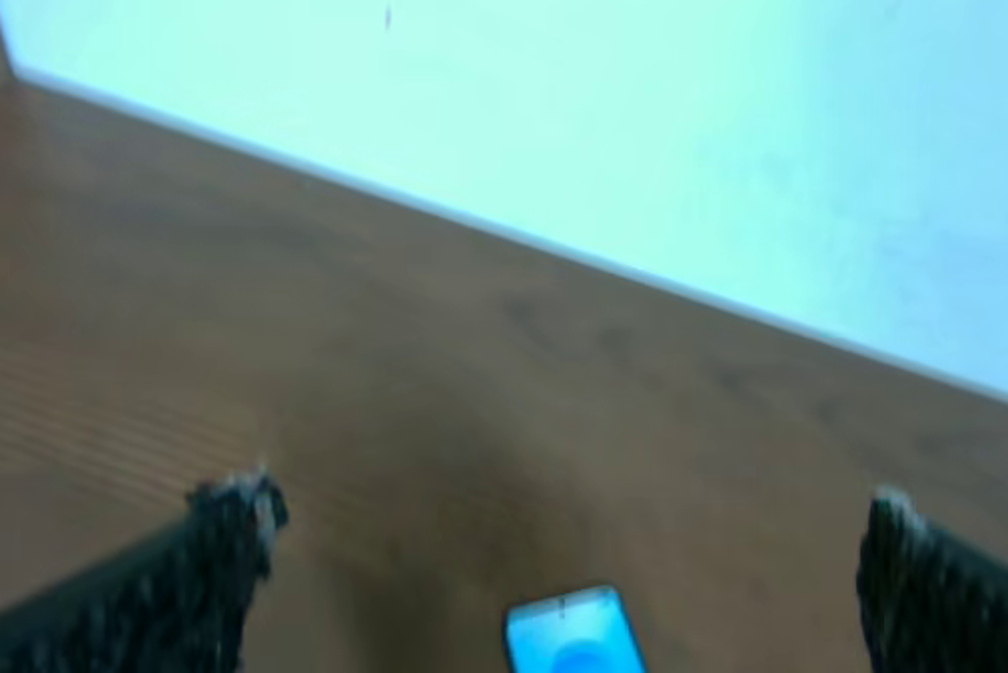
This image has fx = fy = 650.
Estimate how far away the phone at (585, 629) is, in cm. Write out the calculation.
Real size ~ 7.5 cm
Endpoints: (505, 629), (631, 629)
Size in pixels = 631 - 505 = 126 px
Distance from the camera = focal length * real size / size in pixels = 650 * 7.5 / 126 = 38.7 cm
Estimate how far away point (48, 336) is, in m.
0.431
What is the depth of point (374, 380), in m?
0.477
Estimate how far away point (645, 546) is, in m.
0.440
